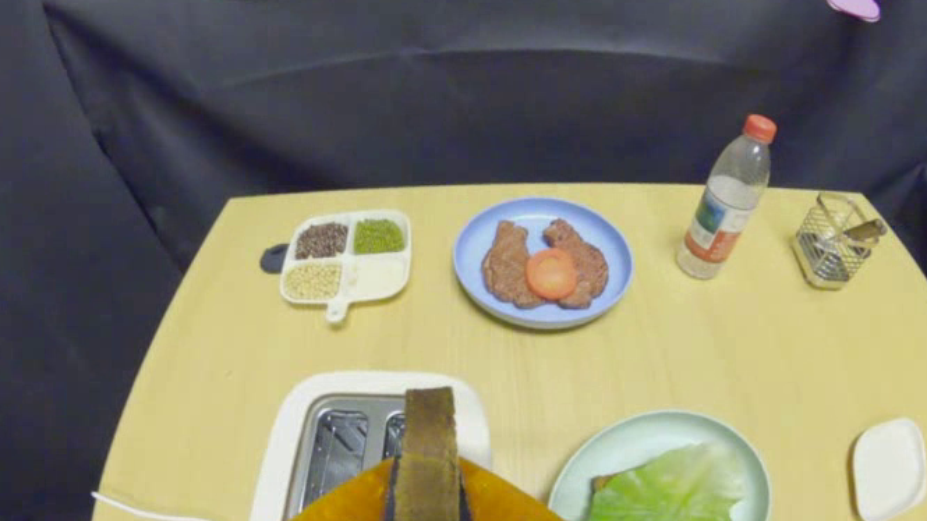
Does the toaster fall short of being as close to the camera as the bottle at <725, 199>? no
If a sheet were pulled sideways across the picture so it covered the toaster before the bottle at <725, 199>, which side would it come from, right or left? left
To bring the camera into contact with one of the toaster or the bottle at <725, 199>, which needs less travel? the toaster
